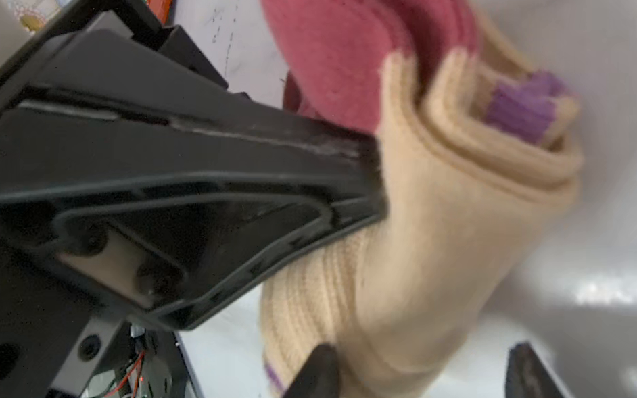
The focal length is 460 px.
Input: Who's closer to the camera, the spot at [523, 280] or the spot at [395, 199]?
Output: the spot at [395, 199]
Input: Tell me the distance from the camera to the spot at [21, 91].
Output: 11.0 cm
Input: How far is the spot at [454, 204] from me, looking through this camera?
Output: 6.9 cm
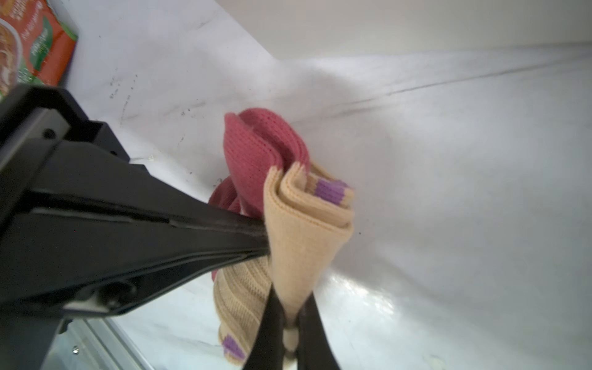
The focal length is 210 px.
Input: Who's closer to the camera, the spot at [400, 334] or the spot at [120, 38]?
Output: the spot at [400, 334]
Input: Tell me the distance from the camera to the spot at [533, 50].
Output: 8.4 cm
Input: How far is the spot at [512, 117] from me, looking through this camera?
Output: 8.8 cm
